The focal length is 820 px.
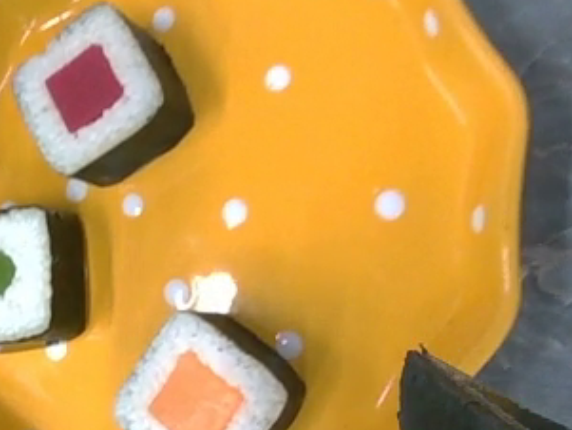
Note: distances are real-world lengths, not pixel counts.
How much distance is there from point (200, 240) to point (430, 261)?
0.220 feet

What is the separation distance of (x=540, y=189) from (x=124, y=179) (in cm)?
12.0

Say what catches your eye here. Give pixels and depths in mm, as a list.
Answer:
- sushi plate (400, 86): 234 mm

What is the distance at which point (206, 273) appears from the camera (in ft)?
0.800

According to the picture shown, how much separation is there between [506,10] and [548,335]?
0.089 meters

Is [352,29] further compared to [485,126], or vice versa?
[352,29]

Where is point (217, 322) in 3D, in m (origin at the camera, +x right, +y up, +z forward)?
(-0.019, -0.030, 0.224)

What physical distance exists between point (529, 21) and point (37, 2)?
0.151 m

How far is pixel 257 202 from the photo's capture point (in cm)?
24.3

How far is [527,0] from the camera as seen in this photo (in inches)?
9.41

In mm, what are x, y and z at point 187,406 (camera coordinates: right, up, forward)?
(-27, -51, 216)

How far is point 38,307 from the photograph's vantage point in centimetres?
23.3

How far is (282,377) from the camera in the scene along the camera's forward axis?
0.710 ft

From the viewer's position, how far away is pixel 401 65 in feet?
0.767

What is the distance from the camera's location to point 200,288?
0.244 metres

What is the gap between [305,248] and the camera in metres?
0.237
